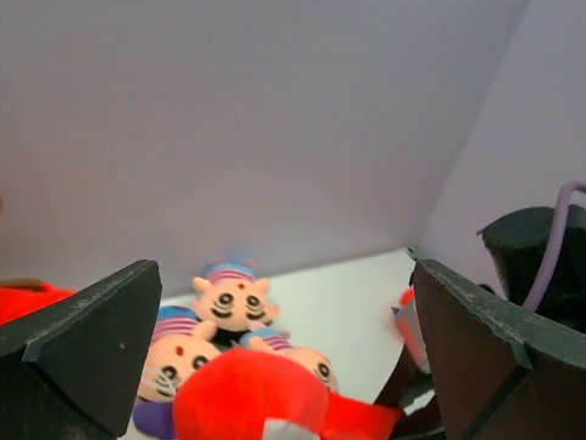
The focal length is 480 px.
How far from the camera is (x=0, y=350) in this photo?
0.079 m

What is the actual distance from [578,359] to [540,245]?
10.74 inches

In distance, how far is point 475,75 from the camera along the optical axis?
0.891m

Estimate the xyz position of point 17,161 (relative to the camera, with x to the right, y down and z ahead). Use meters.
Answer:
(-0.331, -0.070, 0.573)

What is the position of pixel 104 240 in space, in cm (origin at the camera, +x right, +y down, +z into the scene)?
(-27.8, 3.0, 70.5)

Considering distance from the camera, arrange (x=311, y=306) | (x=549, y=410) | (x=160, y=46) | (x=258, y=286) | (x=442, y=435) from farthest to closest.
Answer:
(x=311, y=306)
(x=258, y=286)
(x=160, y=46)
(x=442, y=435)
(x=549, y=410)

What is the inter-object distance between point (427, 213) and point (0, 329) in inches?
42.73

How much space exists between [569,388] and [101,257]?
2.416 feet

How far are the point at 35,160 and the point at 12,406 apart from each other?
0.583m

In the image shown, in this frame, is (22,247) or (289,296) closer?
(22,247)

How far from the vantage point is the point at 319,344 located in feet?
2.747

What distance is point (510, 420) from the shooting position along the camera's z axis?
81 millimetres

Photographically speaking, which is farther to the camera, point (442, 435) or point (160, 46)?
point (160, 46)

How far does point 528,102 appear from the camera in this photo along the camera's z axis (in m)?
0.874

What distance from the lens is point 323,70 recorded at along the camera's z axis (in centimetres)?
71.3

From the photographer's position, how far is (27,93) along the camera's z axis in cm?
53.3

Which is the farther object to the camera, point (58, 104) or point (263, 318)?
point (263, 318)

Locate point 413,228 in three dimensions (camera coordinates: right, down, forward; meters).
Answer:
(0.286, 0.020, 1.119)

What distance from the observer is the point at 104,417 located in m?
0.109

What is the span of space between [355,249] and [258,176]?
0.357m

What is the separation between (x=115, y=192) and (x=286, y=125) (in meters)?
0.272

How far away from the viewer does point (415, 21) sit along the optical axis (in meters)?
0.740

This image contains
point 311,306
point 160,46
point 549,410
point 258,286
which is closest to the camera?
point 549,410
